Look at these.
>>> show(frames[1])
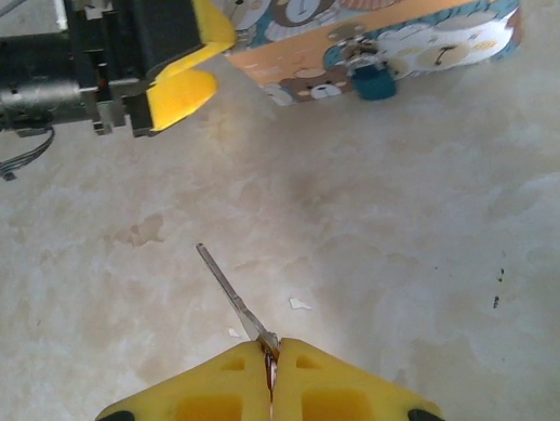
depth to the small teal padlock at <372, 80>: 26.7 cm
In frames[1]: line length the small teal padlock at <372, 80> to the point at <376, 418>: 23.6 cm
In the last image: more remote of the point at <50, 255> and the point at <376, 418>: the point at <50, 255>
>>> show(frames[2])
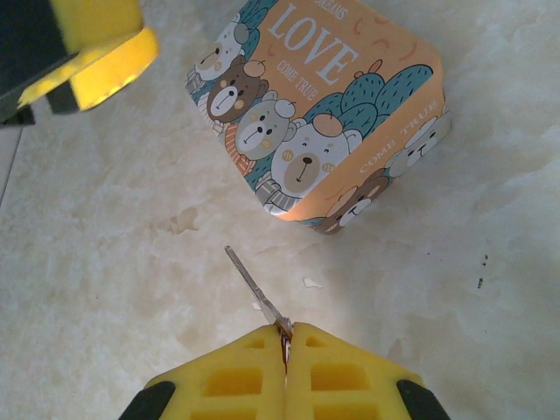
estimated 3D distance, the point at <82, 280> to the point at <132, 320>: 12.2 cm
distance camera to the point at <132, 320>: 36.0 cm
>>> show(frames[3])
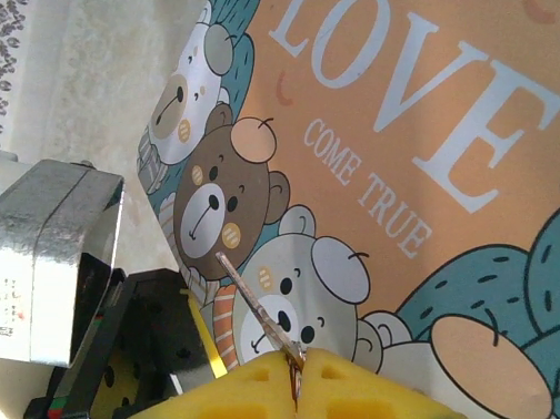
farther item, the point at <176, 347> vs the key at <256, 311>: the point at <176, 347>
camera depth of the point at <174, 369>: 17.4 cm
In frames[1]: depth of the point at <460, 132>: 25.5 cm
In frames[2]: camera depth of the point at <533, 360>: 18.2 cm
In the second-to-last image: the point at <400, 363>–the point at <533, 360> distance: 7.0 cm
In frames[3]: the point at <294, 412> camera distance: 6.7 cm
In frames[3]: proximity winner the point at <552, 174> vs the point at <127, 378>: the point at <552, 174>
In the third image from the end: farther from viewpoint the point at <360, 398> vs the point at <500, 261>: the point at <500, 261>
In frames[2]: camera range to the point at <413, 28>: 27.2 cm
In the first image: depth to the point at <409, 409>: 6.5 cm
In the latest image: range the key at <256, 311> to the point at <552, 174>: 7.2 cm
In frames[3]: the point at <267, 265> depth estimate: 11.5 cm
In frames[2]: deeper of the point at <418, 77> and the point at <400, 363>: the point at <400, 363>
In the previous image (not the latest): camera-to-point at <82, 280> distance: 43.2 cm
